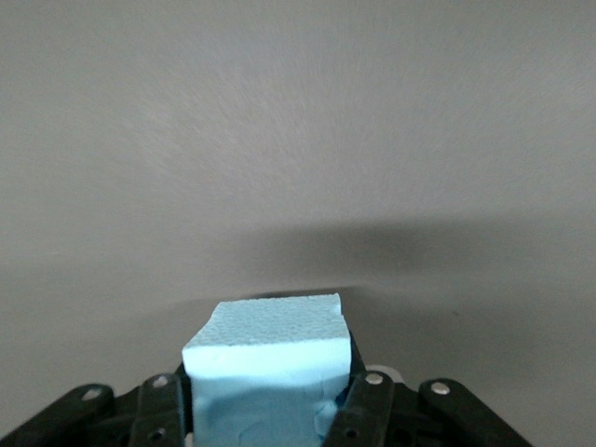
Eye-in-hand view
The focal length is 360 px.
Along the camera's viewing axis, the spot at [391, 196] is 20 centimeters out.
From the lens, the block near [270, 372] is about 12 centimeters away.
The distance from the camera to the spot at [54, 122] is 20 centimeters.
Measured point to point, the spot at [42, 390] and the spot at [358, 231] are 21 centimeters apart.
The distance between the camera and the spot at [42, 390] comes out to 21 centimeters.
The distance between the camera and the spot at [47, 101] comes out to 20 centimeters.
